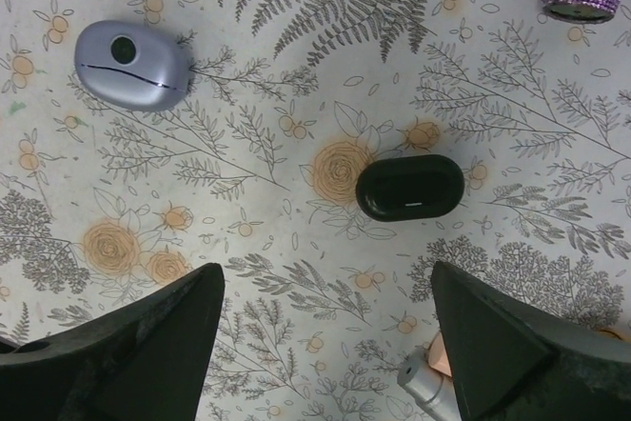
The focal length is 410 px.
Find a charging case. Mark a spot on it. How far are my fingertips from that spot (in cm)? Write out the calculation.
Where the fingertips would meet: pixel (327, 271), depth ~ 14.9 cm
Charging case: pixel (410, 188), depth ~ 25.0 cm
Forward = object depth - fingertip depth = 25.0 - 14.9 = 10.1 cm
Right of the fingertips ~ 5.0 cm
Down from the fingertips ~ -3.8 cm
Total distance = sqrt(forward**2 + right**2 + down**2) = sqrt(10.1**2 + 5.0**2 + (-3.8)**2) = 11.9 cm
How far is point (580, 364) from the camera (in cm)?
6.1
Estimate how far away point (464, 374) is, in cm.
11.4
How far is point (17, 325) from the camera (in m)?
0.307
